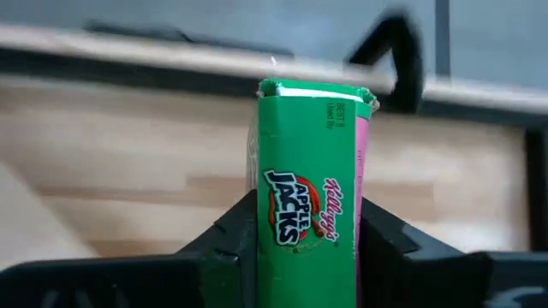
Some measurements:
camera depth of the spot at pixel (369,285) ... 7.7 centimeters
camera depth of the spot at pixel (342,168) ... 7.4 centimeters
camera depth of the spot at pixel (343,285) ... 7.3 centimeters
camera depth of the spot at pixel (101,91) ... 23.0 centimeters
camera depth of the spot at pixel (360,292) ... 7.7 centimeters
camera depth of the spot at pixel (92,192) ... 22.1 centimeters
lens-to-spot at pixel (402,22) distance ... 22.5 centimeters
